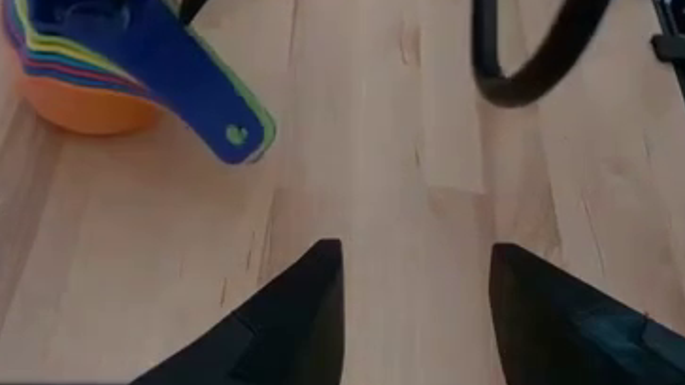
The point at (672, 338) — depth? No need to be exact. Reply in plain English.
=> The distance from the camera to the point at (672, 338) is 70 millimetres.
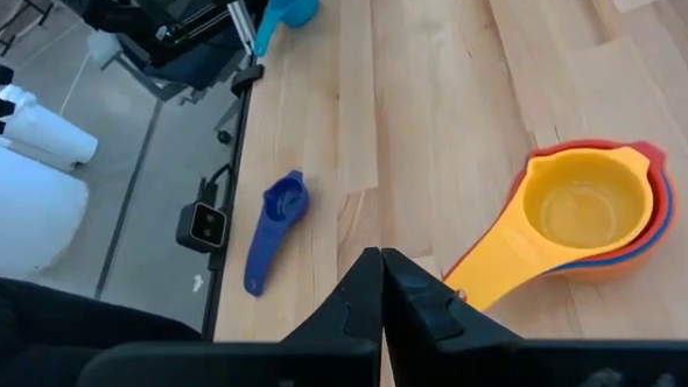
The point at (90, 117) — depth? No need to be exact. Reply in plain English.
=> The distance from the camera to the point at (90, 117) is 3187 millimetres.
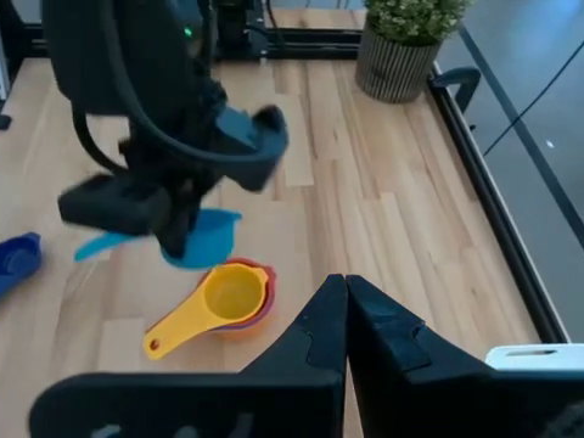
The point at (413, 190) — depth? No need to be exact. Reply in plain English.
=> The distance from the camera to the point at (413, 190) is 597 millimetres.
